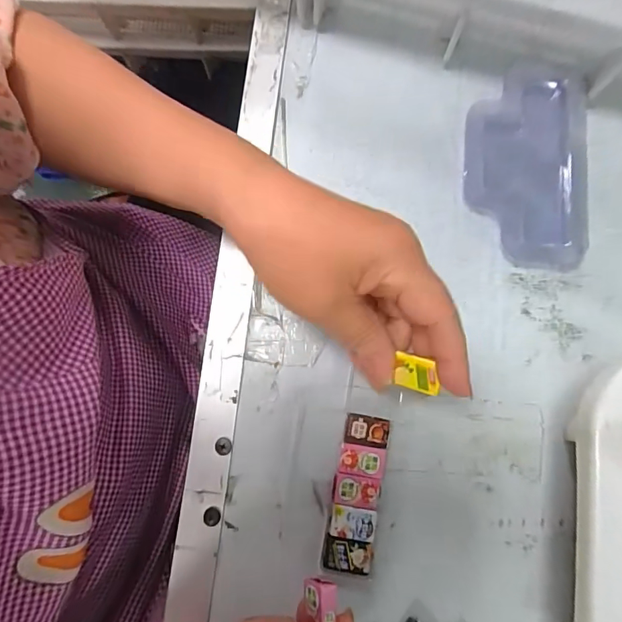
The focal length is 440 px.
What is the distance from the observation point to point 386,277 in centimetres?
19.5

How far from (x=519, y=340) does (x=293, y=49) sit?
250mm

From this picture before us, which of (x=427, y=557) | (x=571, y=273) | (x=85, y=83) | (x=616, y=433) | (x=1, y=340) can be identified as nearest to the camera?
(x=1, y=340)

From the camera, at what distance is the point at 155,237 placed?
33.0 cm

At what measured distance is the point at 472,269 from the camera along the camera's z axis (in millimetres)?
282

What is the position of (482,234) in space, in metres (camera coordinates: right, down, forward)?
(0.111, -0.049, 0.287)

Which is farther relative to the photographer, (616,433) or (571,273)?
(571,273)

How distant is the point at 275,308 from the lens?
27.6 cm

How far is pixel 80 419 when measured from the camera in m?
0.183

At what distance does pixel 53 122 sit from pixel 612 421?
31.1 centimetres

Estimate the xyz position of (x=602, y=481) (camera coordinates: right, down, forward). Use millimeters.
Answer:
(129, 76, 198)

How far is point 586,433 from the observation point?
201mm

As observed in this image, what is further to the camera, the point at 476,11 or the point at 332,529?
the point at 476,11

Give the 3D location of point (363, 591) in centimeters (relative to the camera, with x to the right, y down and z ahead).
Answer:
(2.9, 15.5, 24.2)

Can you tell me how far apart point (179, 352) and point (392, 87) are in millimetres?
237

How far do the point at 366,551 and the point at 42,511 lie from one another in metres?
0.161

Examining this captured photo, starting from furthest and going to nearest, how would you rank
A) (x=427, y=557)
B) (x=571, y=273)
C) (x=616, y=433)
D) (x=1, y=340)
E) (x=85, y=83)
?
(x=571, y=273) → (x=427, y=557) → (x=85, y=83) → (x=616, y=433) → (x=1, y=340)

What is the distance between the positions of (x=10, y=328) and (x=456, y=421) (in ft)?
0.762

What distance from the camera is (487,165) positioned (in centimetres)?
29.7

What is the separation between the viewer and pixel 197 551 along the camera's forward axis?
0.808ft

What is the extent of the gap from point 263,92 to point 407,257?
188mm

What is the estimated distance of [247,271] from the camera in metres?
0.278

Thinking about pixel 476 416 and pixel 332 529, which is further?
pixel 476 416
